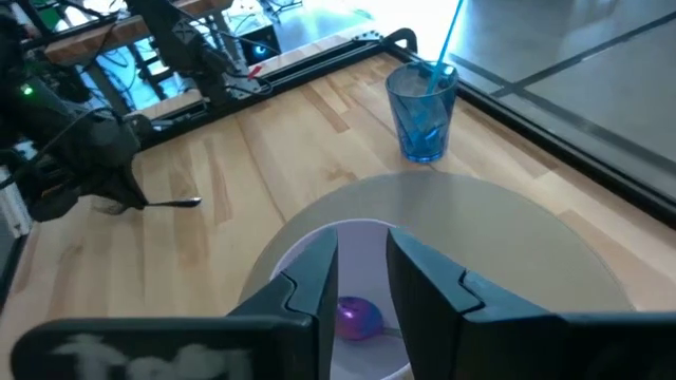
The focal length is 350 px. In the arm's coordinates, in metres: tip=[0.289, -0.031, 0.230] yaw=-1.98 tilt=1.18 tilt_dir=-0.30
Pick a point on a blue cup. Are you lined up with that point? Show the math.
Blue cup: pixel (420, 110)
Spot straight below the gripper: below the image
Offset right in the image ≈ 0.055 m
Offset up in the image ≈ 0.302 m
Image right, in the arm's axes = (cos(yaw), sin(yaw)) = (cos(-1.98), sin(-1.98)) = (-0.398, -0.917)
Image up, in the arm's axes = (-sin(yaw), cos(yaw)) = (0.917, -0.398)
Move = offset right · image right + offset up · image up = 0.055 · (-0.398, -0.917) + 0.302 · (0.917, -0.398) = (0.255, -0.171) m
New position = tip + move = (0.289, -0.031) + (0.255, -0.171) = (0.544, -0.202) m
Length of the move = √(0.255² + (-0.171)²) = 0.307 m
Lined up (within 0.02 m)? 0.307 ≥ 0.02, so no
